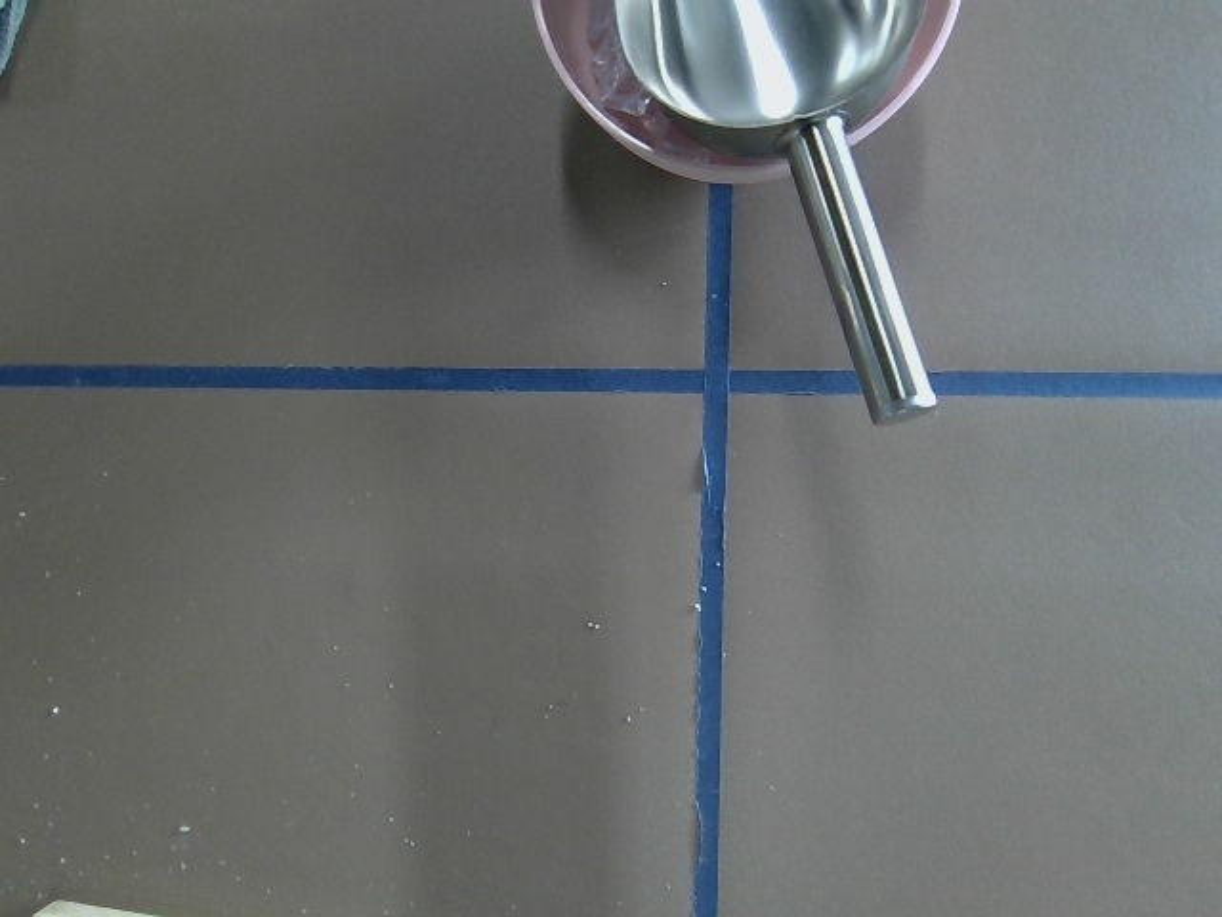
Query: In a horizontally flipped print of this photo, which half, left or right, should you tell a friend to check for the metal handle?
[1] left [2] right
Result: 1
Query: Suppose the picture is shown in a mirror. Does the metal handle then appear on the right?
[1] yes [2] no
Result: 2
